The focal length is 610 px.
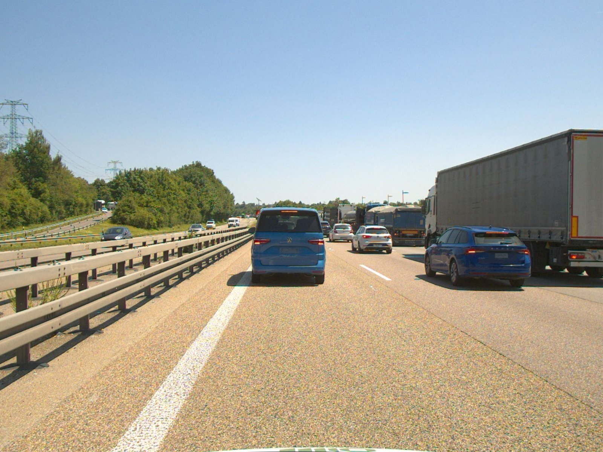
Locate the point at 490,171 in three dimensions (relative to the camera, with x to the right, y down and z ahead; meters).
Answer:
(6.93, -1.91, 22.41)

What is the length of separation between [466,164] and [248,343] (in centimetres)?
1932

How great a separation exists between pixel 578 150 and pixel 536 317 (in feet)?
24.3

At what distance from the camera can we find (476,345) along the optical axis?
7868mm

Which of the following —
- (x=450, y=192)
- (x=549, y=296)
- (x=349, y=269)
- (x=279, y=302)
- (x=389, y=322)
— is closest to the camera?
(x=389, y=322)

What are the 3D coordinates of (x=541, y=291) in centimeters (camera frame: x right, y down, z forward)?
(566, 148, 1443)

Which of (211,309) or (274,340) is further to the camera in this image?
(211,309)

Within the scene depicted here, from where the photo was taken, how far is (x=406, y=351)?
24.2 ft

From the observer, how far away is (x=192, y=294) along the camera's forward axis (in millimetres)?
13129

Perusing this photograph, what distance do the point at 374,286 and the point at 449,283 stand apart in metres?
2.28

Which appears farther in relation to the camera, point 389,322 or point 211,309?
point 211,309

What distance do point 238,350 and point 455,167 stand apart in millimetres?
21026

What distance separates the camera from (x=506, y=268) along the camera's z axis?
558 inches

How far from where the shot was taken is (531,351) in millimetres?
7488

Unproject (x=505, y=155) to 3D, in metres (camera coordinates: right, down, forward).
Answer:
(6.95, -2.29, 20.81)

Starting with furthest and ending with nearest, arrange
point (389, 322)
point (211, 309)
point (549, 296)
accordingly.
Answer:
point (549, 296) → point (211, 309) → point (389, 322)

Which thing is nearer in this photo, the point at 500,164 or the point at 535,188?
the point at 535,188

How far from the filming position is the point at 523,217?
1931 centimetres

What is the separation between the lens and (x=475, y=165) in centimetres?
2403

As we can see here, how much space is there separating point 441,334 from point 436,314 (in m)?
1.91

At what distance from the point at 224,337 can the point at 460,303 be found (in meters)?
5.66

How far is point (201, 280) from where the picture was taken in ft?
54.6

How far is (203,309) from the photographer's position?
35.6 feet
